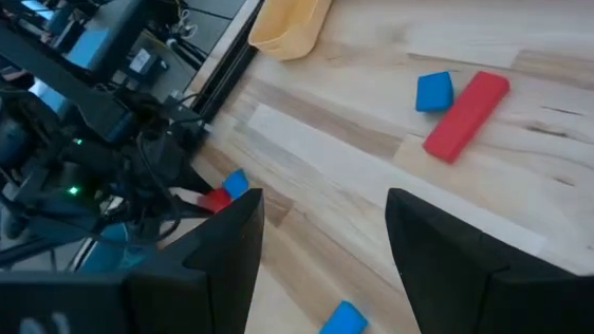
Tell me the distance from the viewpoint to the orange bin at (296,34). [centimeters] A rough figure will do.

50 centimeters

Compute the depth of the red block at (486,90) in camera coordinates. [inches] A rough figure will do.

12 inches

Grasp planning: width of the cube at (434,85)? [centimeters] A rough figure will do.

3 centimeters

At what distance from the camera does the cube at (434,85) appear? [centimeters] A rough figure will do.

34 centimeters

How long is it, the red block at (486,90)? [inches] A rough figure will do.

4 inches

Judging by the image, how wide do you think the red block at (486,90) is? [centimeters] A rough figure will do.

3 centimeters

